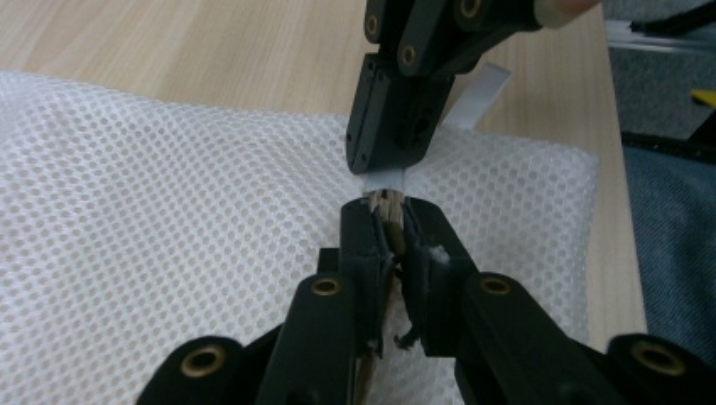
Grasp planning: width of the white strip at x=475, y=100?
1.0 centimeters
Give me the depth of the white strip at x=475, y=100.
13.6 centimeters
